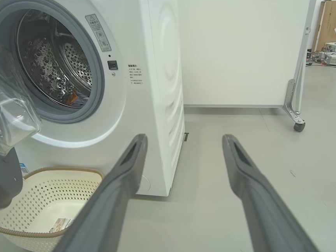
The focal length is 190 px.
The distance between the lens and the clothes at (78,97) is 651mm.
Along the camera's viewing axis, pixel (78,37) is 407mm out.
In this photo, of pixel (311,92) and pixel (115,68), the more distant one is pixel (311,92).
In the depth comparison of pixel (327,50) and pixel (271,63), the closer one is pixel (271,63).
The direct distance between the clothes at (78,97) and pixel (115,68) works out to 287mm.
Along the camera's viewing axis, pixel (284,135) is 887mm out.
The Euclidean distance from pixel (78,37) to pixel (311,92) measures 1476mm.
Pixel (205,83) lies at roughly 1018mm from the camera.
